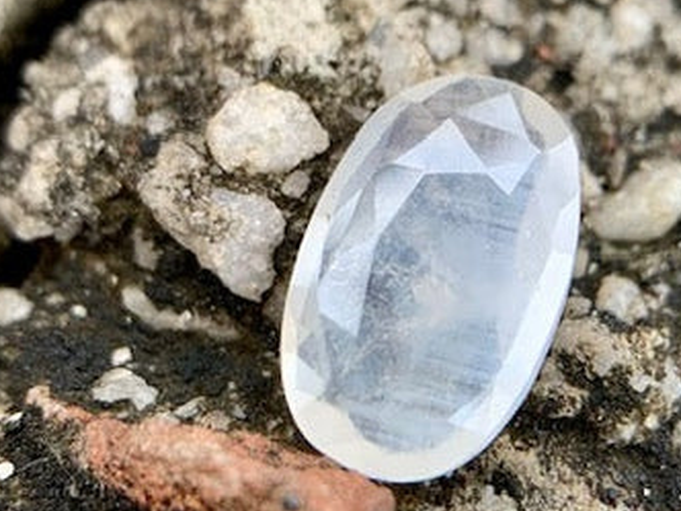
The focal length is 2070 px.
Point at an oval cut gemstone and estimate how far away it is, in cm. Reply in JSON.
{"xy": [433, 278], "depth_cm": 5.8}
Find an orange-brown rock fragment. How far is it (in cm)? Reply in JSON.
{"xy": [238, 499], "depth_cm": 5.6}
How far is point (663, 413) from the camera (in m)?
0.061
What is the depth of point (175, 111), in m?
0.064
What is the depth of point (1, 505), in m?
0.059
